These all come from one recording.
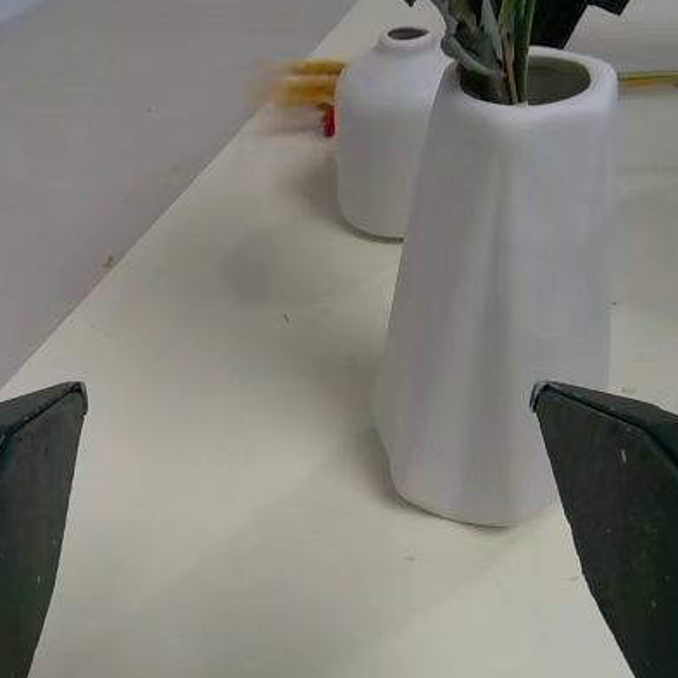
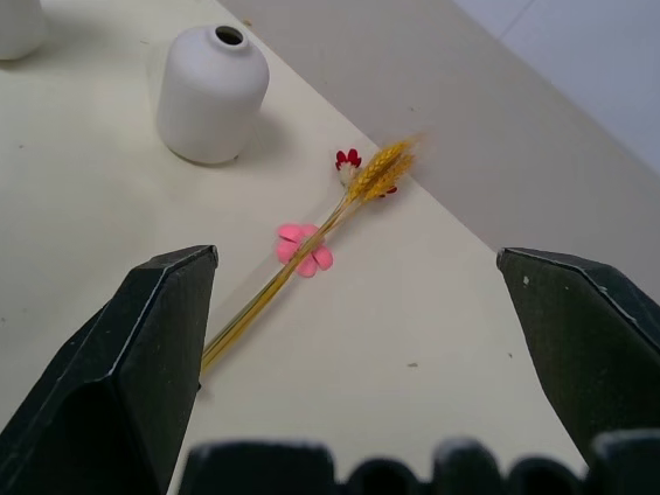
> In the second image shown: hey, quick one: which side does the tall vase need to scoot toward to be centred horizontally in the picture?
right
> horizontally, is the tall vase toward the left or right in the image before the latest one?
right
